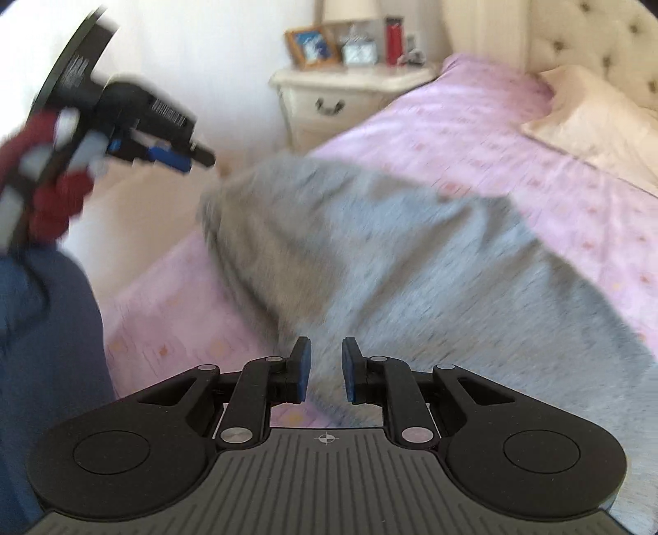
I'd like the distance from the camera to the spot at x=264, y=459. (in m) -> 0.050
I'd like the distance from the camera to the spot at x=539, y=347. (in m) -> 0.176
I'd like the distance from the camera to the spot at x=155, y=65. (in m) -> 0.622
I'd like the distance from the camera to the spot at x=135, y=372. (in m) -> 0.221
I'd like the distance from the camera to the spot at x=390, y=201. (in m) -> 0.266
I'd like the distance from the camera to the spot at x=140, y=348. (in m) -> 0.237
